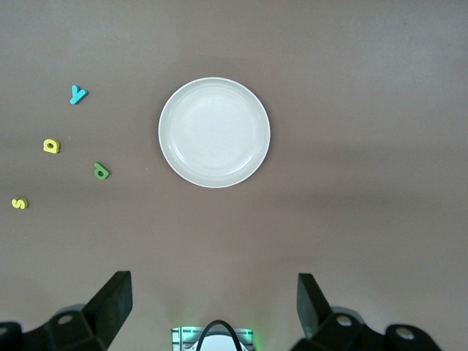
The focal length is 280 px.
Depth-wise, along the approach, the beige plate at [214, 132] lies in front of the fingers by 373mm.
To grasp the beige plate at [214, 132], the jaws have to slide left.
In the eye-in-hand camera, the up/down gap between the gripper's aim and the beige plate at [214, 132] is 98mm up.
